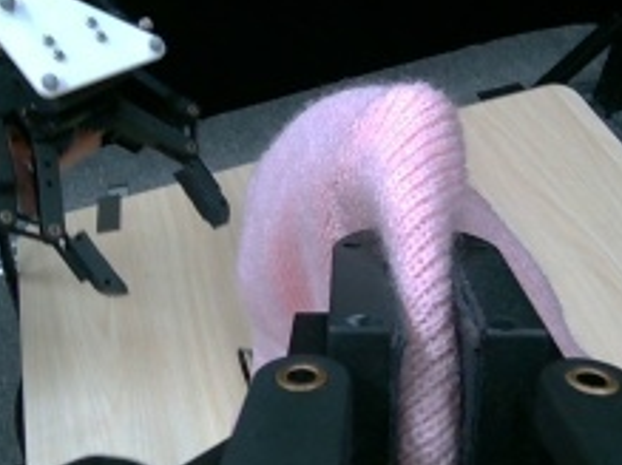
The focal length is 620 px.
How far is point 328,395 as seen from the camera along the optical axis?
69 millimetres

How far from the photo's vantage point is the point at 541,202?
58.1 cm

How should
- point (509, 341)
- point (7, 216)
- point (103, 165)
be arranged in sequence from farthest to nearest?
point (103, 165) > point (7, 216) > point (509, 341)

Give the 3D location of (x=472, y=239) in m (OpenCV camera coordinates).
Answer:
(0.030, 0.001, 0.113)

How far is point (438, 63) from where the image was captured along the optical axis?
1651mm

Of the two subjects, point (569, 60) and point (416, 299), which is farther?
point (569, 60)

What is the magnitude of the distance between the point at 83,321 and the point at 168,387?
0.330 ft

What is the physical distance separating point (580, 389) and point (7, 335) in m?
1.41

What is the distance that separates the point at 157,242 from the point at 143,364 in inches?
4.82

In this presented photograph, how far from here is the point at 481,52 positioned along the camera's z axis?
1.67 m

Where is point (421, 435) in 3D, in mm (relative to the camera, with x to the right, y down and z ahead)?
(15, 28, 85)

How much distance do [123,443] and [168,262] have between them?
0.534 feet

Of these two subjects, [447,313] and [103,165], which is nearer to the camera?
[447,313]

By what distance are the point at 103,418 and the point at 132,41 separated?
0.31 m

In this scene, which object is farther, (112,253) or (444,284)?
(112,253)

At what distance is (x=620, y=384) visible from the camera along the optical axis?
0.07 metres

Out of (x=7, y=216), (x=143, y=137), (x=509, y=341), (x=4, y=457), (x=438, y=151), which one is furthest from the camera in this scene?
(x=4, y=457)

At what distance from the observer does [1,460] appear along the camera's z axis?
1144 millimetres

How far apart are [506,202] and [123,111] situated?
1.247ft

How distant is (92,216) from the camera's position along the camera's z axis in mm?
605

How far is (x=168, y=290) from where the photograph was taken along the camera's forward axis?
545 millimetres

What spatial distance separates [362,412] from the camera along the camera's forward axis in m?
0.08

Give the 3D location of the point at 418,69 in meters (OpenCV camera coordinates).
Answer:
(0.290, -0.437, 1.636)
